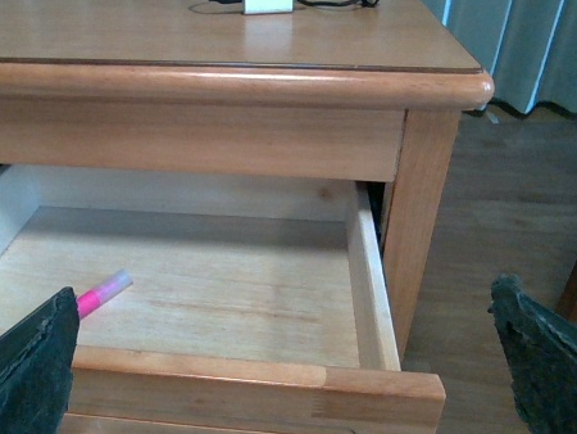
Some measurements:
With the gripper as reference, the marker located at (121,281) sits to the left.
The up/down offset of the drawer located at (242,365) from the tool axis, in the gripper's frame, is 13 cm down.
The approach depth from the fingertips to the drawer located at (242,365) is about 10 cm.
